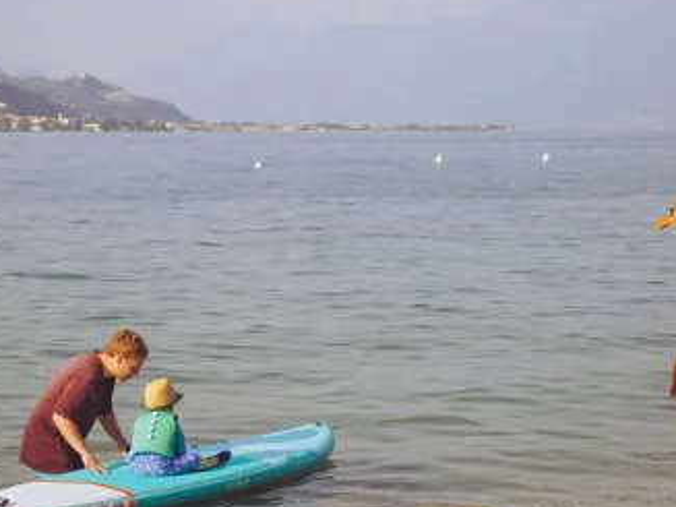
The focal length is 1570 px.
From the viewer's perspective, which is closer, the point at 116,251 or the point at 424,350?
the point at 424,350

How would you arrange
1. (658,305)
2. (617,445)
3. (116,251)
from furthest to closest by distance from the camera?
(116,251) → (658,305) → (617,445)

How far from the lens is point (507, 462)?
15.8m

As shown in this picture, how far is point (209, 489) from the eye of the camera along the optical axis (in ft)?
45.0

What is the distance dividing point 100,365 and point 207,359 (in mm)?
10029

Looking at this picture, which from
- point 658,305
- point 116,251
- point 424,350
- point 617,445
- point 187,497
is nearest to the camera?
point 187,497

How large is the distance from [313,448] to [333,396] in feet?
14.8

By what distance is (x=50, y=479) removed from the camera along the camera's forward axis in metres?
13.1

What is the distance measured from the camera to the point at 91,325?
26961mm

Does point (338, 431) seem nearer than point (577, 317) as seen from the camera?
Yes

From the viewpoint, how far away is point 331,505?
14.0m

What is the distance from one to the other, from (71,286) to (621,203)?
134ft

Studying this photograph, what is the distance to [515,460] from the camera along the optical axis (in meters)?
15.9

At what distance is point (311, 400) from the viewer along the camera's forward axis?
19.4m

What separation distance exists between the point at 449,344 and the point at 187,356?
13.6ft

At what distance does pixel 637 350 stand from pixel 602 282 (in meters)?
10.6

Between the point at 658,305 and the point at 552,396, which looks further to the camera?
the point at 658,305

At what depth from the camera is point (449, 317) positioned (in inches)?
1106

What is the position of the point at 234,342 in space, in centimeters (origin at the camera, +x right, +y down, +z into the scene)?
(-162, 139, 2473)

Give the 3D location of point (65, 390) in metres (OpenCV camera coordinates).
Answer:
(-2.28, 1.14, 13.14)

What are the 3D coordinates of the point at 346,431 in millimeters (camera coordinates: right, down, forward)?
(86, 1938, 17320)

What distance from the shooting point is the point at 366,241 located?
1868 inches

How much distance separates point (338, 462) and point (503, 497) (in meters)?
2.02
